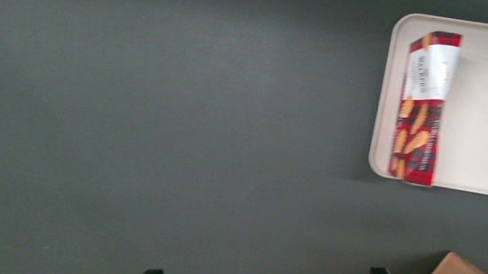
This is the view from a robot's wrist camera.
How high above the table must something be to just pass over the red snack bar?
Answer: roughly 10.7 cm
